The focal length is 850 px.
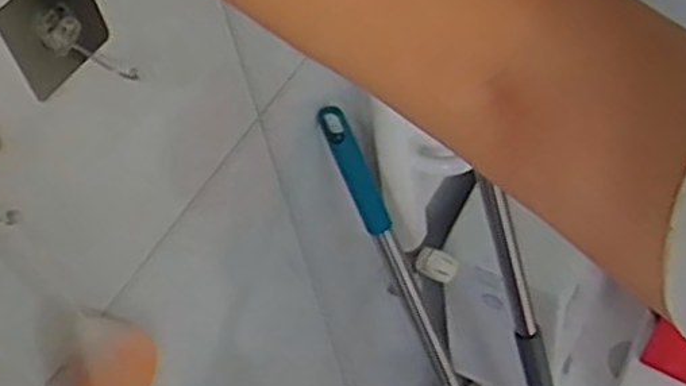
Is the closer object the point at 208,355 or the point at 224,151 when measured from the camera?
the point at 224,151

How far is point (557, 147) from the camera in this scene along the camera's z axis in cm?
27.9

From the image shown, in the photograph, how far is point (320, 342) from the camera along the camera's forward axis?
1.594 m

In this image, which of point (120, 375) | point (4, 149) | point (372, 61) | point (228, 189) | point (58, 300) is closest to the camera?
point (372, 61)

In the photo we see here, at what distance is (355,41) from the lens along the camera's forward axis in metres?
0.297

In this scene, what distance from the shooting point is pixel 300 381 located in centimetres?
161.0

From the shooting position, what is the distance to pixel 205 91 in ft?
2.005

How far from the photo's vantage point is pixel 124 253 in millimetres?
593

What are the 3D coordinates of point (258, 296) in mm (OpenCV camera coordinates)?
(-157, 194, 1612)

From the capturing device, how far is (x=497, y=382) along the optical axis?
1.379 m

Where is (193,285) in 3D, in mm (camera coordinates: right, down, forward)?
(-277, 173, 1611)

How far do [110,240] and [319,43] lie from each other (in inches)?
12.75

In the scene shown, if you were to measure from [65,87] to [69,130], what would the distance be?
0.027 m

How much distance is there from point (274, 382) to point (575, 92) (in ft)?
4.659

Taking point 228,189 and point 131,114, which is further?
point 228,189

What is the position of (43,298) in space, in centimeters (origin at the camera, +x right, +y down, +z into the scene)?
(-18.8, 6.7, 55.2)

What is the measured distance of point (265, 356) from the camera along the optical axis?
1624 mm

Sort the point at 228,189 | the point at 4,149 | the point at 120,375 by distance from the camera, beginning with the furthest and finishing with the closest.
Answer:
1. the point at 228,189
2. the point at 120,375
3. the point at 4,149

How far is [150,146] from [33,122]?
0.093 meters

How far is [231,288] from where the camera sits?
1.612m

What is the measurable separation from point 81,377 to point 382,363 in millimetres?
1047

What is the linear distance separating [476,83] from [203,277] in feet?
4.483
